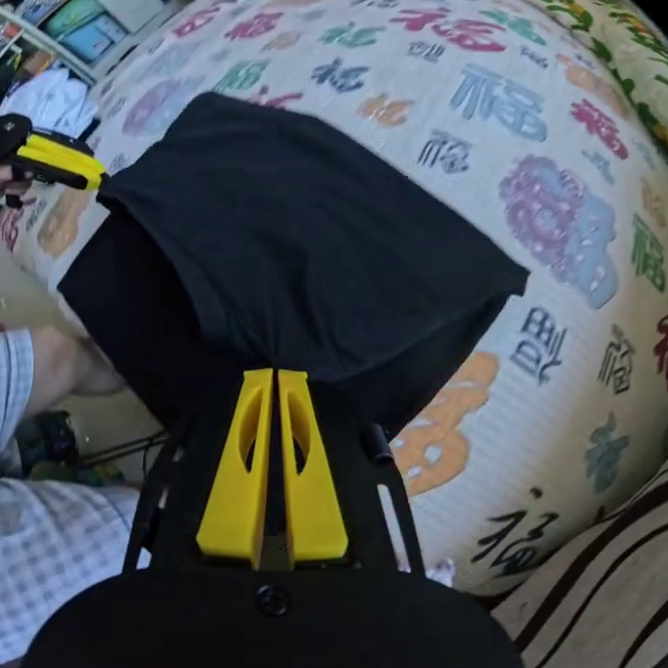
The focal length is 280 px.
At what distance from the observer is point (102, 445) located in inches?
30.65

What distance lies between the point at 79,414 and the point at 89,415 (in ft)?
0.23

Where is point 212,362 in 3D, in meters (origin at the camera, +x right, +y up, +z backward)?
(-0.120, -0.026, -0.264)

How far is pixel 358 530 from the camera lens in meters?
0.06

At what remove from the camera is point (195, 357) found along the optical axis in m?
0.27

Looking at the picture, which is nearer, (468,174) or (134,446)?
(468,174)

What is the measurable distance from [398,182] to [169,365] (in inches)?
11.93

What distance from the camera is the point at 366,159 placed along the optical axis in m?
0.27

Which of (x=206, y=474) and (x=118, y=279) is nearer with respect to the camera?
(x=206, y=474)

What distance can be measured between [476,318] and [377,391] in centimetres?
10.6

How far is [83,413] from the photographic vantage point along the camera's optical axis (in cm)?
80.0

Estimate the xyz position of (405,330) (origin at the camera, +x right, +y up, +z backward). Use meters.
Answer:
(0.057, 0.003, -0.228)

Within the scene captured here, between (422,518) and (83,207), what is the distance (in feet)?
2.08

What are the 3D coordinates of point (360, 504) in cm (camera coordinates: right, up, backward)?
(0.8, -4.2, -6.3)

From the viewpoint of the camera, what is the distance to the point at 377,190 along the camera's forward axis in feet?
0.86

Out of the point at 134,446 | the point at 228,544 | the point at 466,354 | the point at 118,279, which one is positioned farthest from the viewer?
the point at 134,446

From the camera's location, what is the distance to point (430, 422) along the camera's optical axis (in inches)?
9.20

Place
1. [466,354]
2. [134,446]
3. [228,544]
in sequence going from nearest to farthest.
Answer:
[228,544], [466,354], [134,446]

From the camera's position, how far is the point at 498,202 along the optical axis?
0.827 feet

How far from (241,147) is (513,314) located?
31.5 cm

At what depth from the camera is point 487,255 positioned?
24.5 centimetres

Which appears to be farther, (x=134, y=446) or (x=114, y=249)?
(x=134, y=446)

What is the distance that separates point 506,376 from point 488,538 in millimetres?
152
